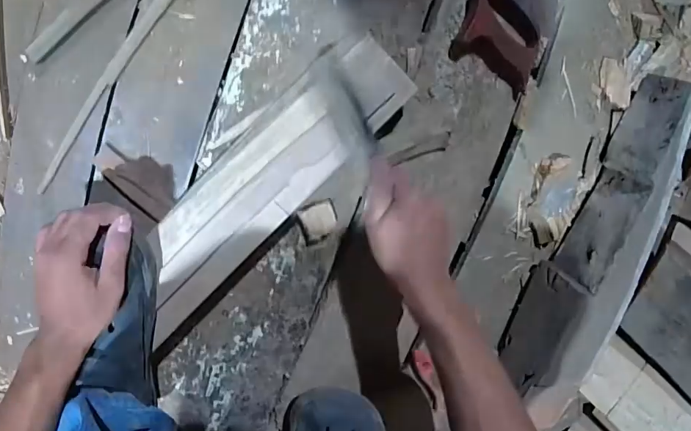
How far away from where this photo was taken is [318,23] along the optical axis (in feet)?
1.427

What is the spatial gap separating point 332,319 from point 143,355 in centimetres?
23.1

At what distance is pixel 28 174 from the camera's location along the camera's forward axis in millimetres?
408

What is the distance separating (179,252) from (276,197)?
105 millimetres

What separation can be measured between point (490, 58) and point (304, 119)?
0.226 metres

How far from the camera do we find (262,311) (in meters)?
0.507

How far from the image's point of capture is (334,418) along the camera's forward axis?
1.535 feet

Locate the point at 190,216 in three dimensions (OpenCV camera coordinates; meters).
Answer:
(-0.145, -0.001, 0.409)

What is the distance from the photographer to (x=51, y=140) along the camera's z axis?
40.2 centimetres

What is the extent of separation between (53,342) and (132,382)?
9.6 cm

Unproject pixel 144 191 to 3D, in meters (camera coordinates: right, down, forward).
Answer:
(-0.206, -0.030, 0.438)

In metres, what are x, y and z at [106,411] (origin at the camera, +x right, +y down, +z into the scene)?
(-0.193, 0.158, 0.306)

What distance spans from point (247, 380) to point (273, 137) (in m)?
0.308

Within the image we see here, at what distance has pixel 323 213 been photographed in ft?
1.585

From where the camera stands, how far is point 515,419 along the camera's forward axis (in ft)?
1.087

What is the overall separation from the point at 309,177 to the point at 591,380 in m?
0.540

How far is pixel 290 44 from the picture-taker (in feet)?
1.438

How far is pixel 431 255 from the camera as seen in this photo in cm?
39.3
